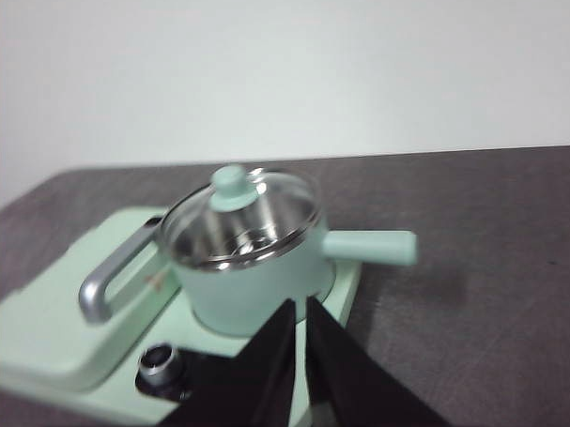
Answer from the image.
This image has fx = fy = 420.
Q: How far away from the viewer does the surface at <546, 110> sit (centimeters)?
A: 65.2 centimeters
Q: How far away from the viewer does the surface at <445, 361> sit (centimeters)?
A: 38.7 centimeters
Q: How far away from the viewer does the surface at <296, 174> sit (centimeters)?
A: 43.4 centimeters
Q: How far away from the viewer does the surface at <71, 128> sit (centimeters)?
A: 101.8 centimeters
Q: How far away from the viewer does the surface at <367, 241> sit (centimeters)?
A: 37.1 centimeters
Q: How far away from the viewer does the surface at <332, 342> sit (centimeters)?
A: 9.3 centimeters
